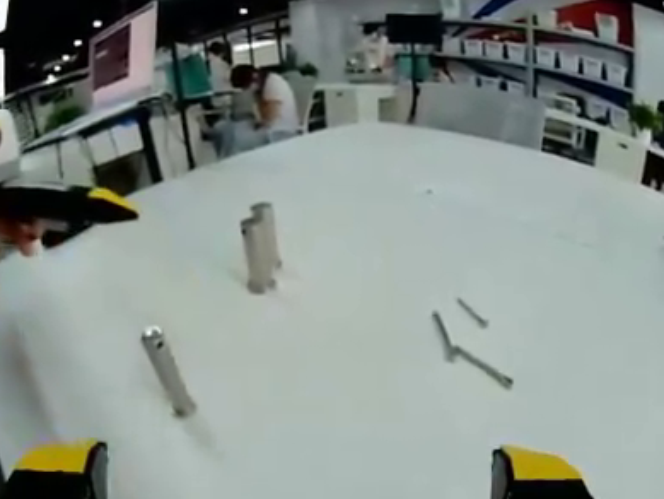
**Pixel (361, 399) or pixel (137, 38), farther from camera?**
Pixel (137, 38).

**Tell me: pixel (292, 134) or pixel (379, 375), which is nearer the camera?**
Pixel (379, 375).

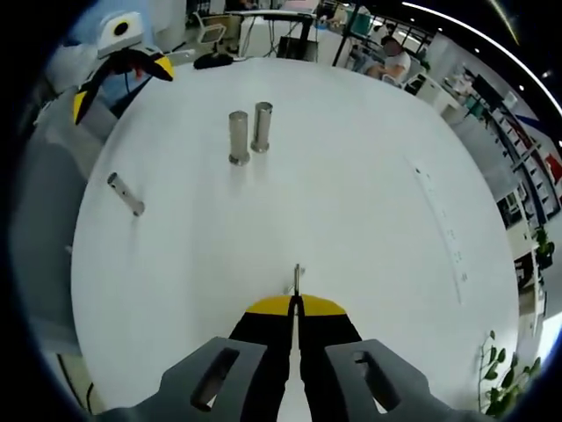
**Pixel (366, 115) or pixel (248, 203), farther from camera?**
Pixel (366, 115).

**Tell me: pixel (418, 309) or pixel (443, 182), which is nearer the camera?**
Pixel (418, 309).

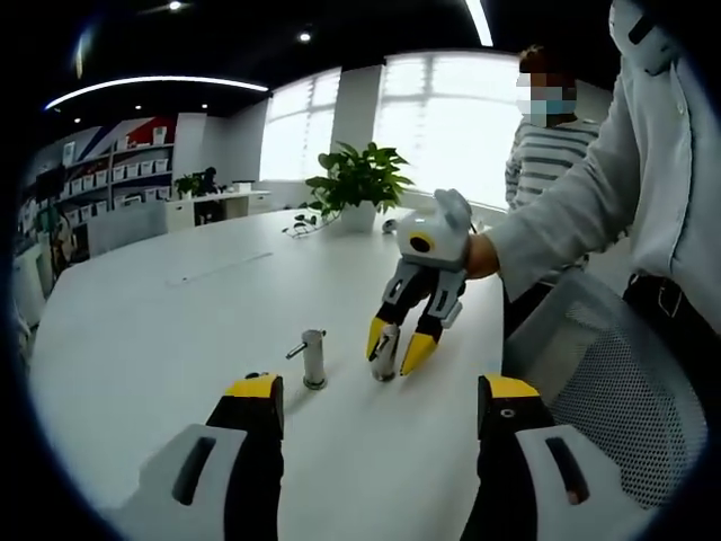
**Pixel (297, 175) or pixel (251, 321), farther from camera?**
Pixel (297, 175).

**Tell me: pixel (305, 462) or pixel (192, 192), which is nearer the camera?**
Pixel (305, 462).

